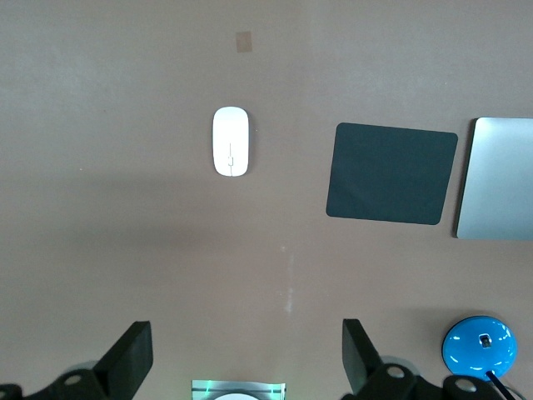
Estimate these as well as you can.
<question>the move, not forward, that aims the claw at the mouse?</question>
<answer>53 mm left; 130 mm up.</answer>
<question>How far past the fingertips, in the pointing direction, is the mouse?</question>
<answer>Roughly 378 mm.</answer>
